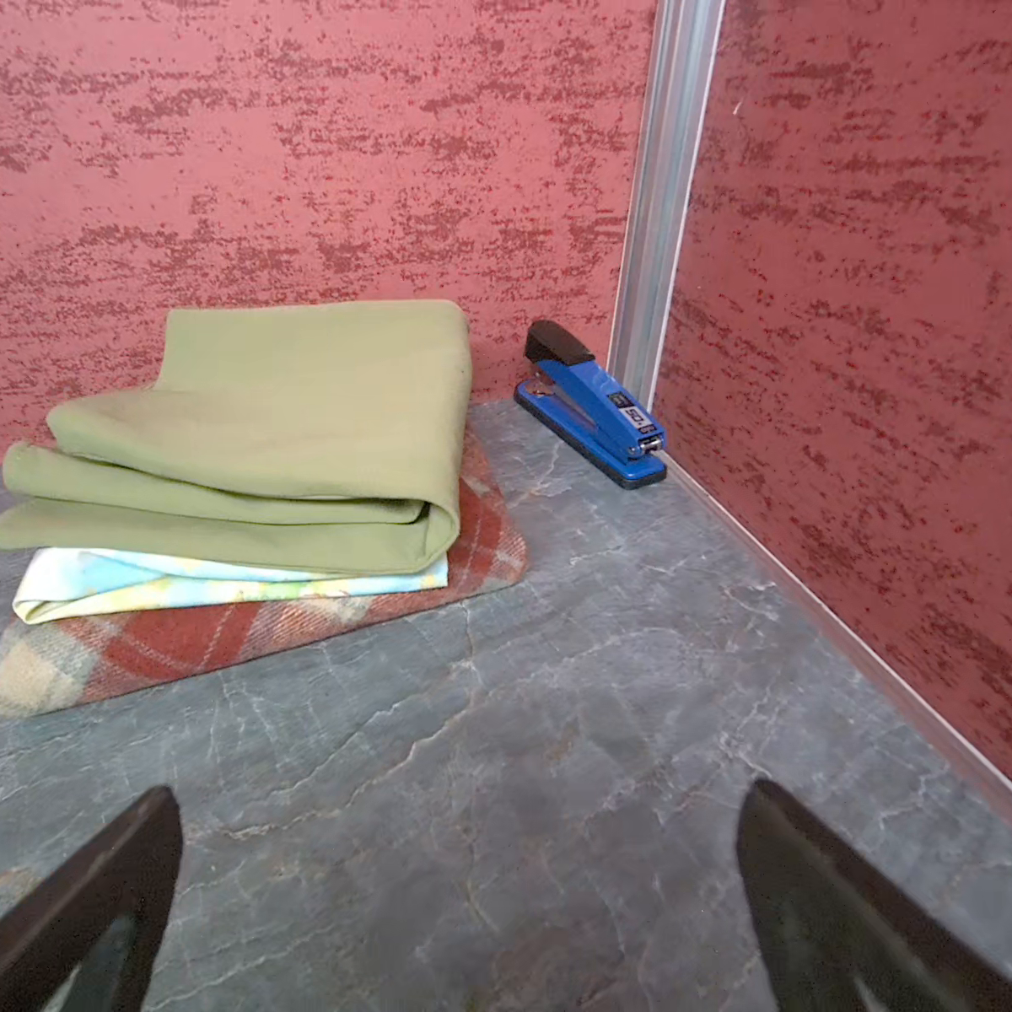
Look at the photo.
### From this vantage point, how far off is the olive-khaki skirt in centimeters?
around 25.1cm

### What's the grasp width for the blue stapler in centimeters?
around 5.5cm

### distance camera the blue stapler
Use centimeters.
around 38.8cm

